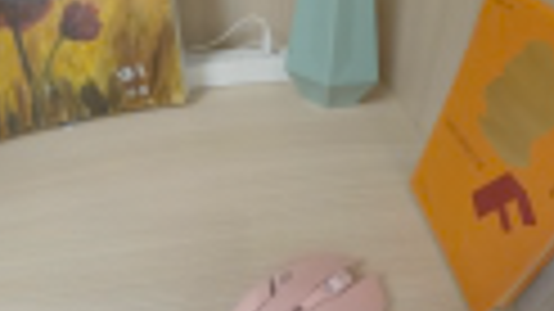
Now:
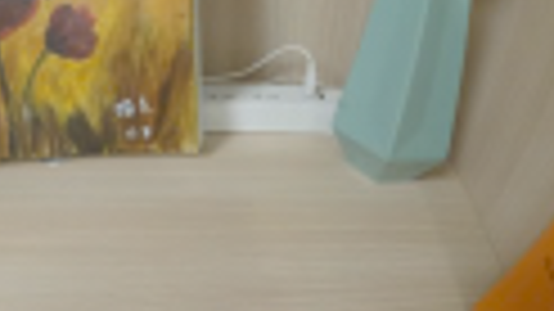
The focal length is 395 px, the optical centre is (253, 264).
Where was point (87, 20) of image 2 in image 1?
[92, 11]
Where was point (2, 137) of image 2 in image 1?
[26, 110]
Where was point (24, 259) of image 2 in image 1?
[57, 190]
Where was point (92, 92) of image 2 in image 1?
[100, 65]
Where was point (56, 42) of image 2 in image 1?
[69, 30]
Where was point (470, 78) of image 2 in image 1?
[393, 21]
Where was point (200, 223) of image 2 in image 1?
[192, 147]
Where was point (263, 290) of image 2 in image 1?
[244, 183]
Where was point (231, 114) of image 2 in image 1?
[208, 73]
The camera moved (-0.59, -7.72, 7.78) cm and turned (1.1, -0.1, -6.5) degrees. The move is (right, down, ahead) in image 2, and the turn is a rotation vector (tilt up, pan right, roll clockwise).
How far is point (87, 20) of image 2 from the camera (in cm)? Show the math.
Match in image 1: (92, 11)
Lens distortion: too large to triangulate
Depth ≈ 22.8 cm
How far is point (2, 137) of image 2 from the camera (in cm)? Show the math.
Match in image 1: (26, 110)
Lens distortion: too large to triangulate
Depth ≈ 28.6 cm
